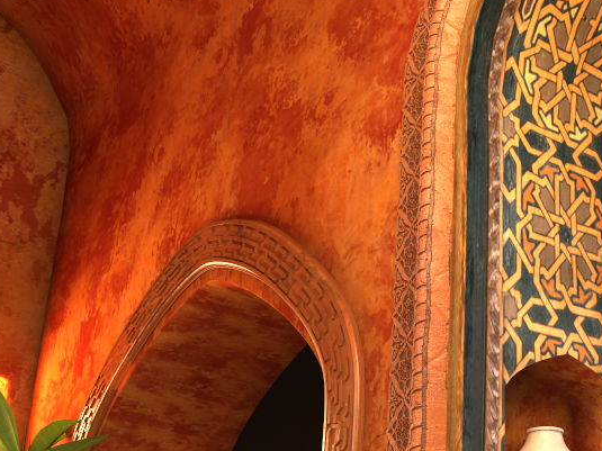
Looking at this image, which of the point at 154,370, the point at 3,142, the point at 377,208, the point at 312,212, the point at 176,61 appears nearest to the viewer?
the point at 377,208

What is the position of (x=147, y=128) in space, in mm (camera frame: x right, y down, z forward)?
(-904, -577, 6201)

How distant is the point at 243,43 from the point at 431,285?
8.12 feet

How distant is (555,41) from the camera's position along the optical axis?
147 inches

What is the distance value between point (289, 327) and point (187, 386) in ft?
2.30

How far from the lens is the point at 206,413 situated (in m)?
5.78

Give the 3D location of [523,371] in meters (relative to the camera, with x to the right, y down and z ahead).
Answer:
(0.87, 0.57, 3.63)

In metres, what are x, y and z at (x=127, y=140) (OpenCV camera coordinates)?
(-1.06, -0.53, 6.47)

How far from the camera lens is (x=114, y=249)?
6179 millimetres

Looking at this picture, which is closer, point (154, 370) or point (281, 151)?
point (281, 151)

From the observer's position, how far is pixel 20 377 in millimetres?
6862

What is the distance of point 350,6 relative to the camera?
4328 mm

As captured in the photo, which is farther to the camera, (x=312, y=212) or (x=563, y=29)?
(x=312, y=212)

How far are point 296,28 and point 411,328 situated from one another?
1999 millimetres

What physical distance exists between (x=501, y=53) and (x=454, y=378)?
51.2 inches

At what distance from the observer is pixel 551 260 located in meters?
3.50

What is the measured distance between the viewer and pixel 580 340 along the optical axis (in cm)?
346

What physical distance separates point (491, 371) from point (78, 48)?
479 cm

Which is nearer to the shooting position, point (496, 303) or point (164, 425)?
point (496, 303)

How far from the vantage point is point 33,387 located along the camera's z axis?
688cm

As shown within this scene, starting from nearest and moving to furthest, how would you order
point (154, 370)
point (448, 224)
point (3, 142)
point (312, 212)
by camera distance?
point (448, 224) < point (312, 212) < point (154, 370) < point (3, 142)

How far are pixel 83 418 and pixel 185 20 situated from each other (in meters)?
2.37

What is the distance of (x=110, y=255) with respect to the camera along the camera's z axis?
6202mm
